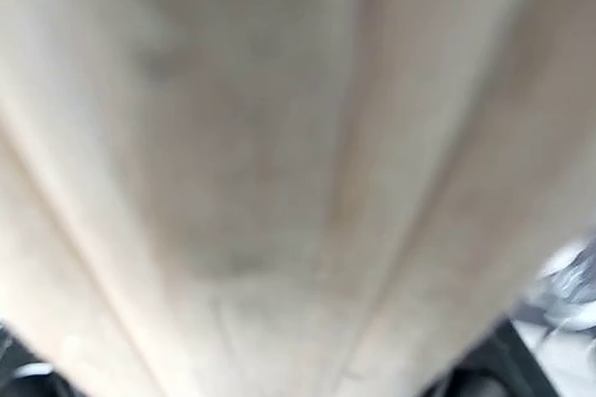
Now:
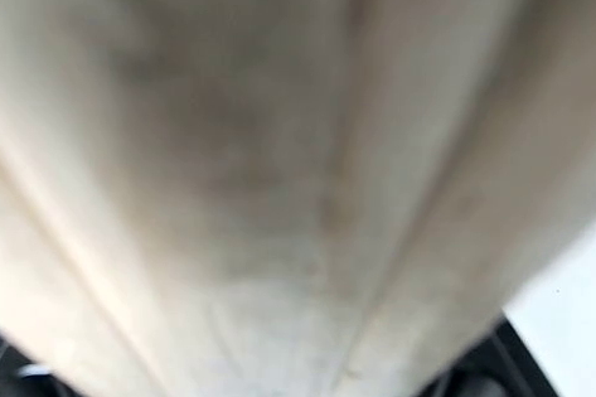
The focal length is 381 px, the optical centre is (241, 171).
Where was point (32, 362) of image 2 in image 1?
on the gripper
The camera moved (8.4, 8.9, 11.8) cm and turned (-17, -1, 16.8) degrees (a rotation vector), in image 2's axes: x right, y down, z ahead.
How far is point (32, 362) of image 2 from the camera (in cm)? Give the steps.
In image 1: it moves with the camera, so can't triangulate
Depth by eye ~ 4.7 cm
